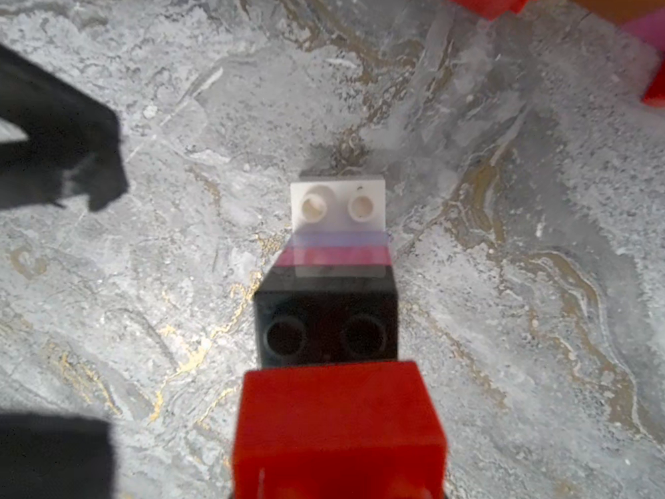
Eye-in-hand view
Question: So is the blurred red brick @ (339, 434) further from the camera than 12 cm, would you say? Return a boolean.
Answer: false

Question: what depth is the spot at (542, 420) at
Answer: approximately 18.2 cm

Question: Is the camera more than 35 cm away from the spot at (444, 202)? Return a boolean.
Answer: false

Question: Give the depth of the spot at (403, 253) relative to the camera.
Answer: approximately 17.1 cm

